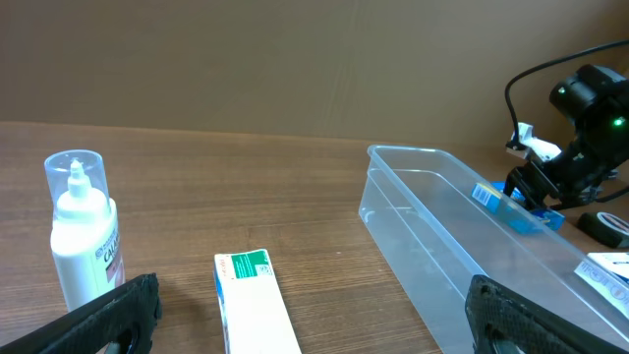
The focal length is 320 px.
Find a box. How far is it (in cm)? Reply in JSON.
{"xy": [446, 241], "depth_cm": 27.3}
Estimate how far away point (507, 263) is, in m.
0.360
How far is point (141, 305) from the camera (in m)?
0.085
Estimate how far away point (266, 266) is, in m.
0.294
